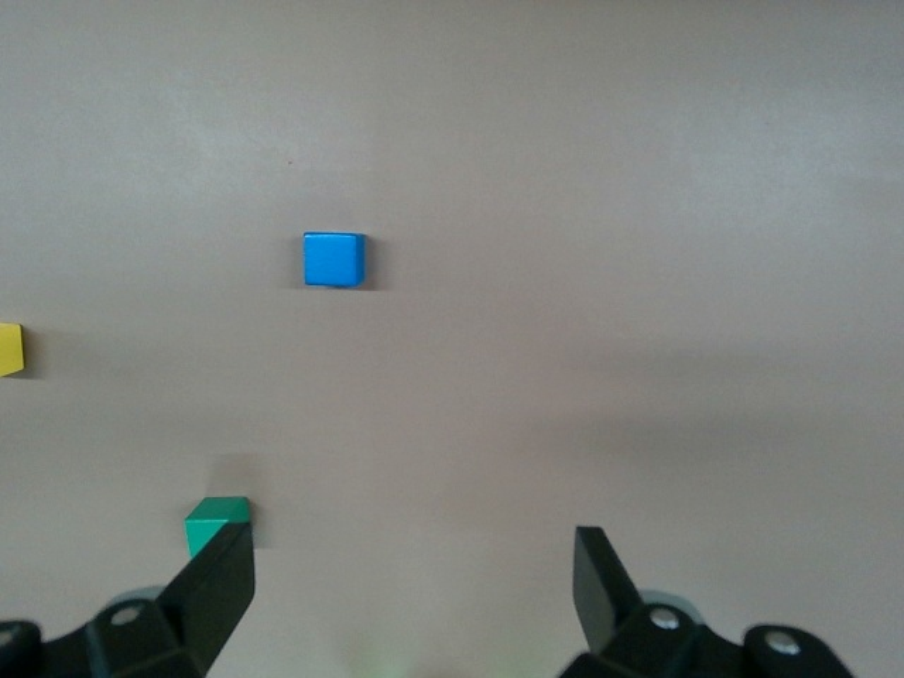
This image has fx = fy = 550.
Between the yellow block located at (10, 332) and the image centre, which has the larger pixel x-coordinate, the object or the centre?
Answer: the centre
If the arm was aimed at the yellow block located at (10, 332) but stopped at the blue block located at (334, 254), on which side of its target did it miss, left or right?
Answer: right
